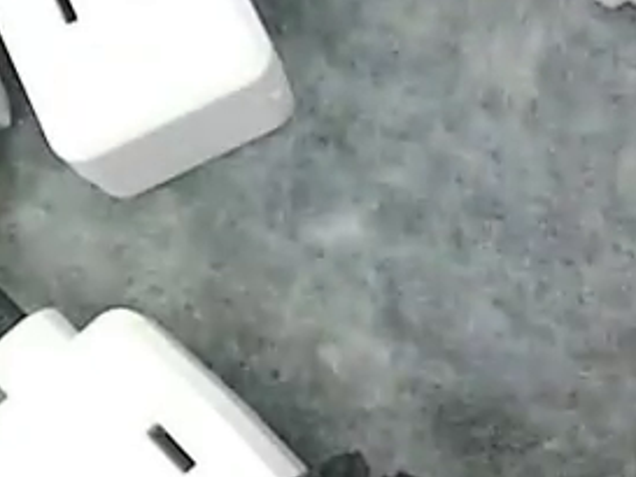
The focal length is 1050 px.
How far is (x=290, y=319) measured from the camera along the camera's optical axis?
0.469ft

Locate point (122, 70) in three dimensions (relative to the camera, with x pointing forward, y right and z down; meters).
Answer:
(0.132, -0.023, -0.020)

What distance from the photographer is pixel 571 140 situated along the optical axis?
0.473ft

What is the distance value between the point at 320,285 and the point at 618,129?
47mm

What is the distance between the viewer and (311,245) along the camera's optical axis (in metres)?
0.145

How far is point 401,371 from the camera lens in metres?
0.140

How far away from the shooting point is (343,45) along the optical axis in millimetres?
151

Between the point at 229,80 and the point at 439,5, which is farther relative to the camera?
the point at 439,5

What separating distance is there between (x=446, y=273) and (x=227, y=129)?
3.4 centimetres

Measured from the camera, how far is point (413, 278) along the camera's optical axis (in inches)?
5.61

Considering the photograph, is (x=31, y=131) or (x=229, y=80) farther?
(x=31, y=131)

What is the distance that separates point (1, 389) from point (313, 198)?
47mm

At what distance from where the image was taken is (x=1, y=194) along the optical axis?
152 mm

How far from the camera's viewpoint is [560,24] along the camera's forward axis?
0.486ft

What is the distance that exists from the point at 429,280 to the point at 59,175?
53 mm

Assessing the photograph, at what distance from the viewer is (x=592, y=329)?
13.8cm

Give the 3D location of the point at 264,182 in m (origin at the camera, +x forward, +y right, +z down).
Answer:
(0.148, -0.007, -0.008)

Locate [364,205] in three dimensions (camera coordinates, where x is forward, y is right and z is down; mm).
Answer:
(145, 6, -4)

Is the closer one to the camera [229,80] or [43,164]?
[229,80]

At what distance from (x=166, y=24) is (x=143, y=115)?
1.2cm

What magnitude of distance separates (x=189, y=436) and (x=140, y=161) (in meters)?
0.036
